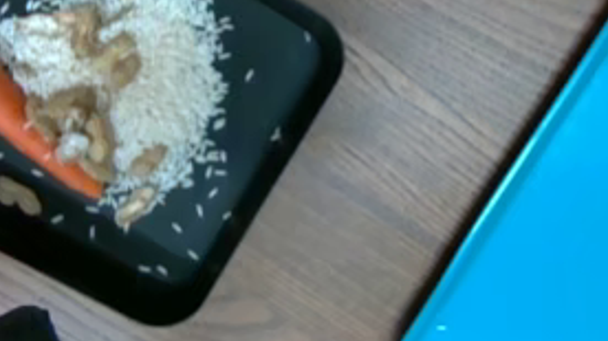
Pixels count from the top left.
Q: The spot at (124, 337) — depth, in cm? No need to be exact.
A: 44 cm
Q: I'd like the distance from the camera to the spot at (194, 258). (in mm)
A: 431 mm
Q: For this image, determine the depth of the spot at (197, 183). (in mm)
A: 420 mm
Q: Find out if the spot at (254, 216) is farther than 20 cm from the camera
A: yes
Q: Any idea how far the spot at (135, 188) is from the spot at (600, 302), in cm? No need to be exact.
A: 29 cm
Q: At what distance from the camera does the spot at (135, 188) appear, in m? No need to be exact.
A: 0.42 m
